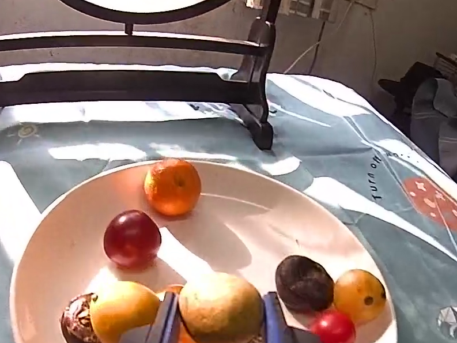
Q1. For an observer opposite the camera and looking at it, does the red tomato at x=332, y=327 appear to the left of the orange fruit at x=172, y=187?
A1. yes

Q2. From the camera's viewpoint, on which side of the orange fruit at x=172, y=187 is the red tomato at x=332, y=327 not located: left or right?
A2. left

